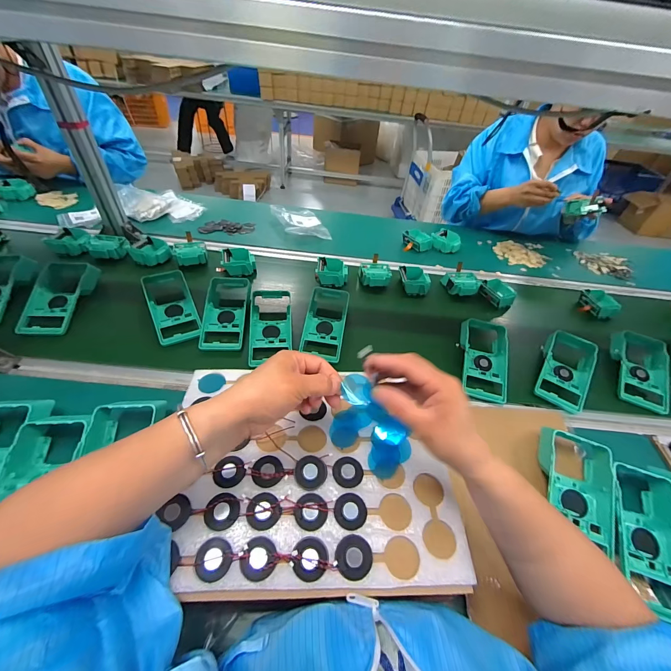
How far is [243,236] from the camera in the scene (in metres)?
0.938

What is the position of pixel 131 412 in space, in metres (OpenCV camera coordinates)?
(-0.338, 0.127, 0.513)

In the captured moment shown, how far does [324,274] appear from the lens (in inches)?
30.42

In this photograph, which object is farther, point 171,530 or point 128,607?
point 171,530

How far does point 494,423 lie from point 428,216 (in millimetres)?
2364

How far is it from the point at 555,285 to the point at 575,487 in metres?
0.608

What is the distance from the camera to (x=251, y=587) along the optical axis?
0.911 ft

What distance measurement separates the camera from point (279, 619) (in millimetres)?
262

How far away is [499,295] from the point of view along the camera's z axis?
2.560 feet

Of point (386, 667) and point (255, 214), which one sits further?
point (255, 214)

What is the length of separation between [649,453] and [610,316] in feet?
1.355

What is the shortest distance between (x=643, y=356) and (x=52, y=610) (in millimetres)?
1026

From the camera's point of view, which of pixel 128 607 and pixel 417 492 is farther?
pixel 417 492

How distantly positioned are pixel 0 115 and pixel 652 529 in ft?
6.294

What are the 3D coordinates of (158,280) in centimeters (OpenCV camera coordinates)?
(-39.6, -12.2, 69.4)

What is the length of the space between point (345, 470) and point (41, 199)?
4.066ft

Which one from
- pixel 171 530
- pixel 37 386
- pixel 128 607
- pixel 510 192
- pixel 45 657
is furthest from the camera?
pixel 510 192

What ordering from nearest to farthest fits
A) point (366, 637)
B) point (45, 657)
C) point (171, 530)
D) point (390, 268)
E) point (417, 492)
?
point (45, 657) → point (366, 637) → point (171, 530) → point (417, 492) → point (390, 268)

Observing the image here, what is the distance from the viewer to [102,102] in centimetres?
105.8

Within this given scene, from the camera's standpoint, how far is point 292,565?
0.290m

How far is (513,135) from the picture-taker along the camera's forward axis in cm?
101.5

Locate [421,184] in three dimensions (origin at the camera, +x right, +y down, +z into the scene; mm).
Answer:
(686, -1214, 2481)

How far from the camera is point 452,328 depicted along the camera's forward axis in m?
0.849
